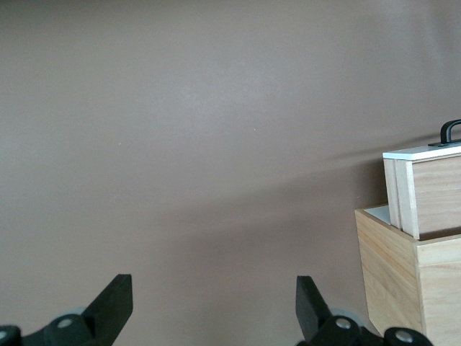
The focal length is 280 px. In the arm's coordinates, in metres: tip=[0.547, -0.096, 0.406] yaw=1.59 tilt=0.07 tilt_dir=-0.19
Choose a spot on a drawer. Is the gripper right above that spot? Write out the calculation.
Drawer: pixel (432, 187)
Where the gripper would land: (230, 175)
Gap right in the picture ≈ 0.316 m
Gap up in the picture ≈ -0.002 m
Picture right, in the arm's axes = (cos(yaw), sin(yaw)) = (cos(1.59), sin(1.59)) = (-0.019, 1.000)
Picture up, in the arm's axes = (-sin(yaw), cos(yaw)) = (-1.000, -0.019)
Move = gap right × picture right + gap up × picture up = 0.316 × (-0.019, 1.000) + (-0.002) × (-1.000, -0.019) = (-0.004, 0.316) m
New position = tip + move = (0.547, -0.096) + (-0.004, 0.316) = (0.543, 0.220) m
Distance to move = √((-0.004)² + 0.316²) = 0.316 m
Lined up (within 0.02 m)? 0.316 ≥ 0.02, so no
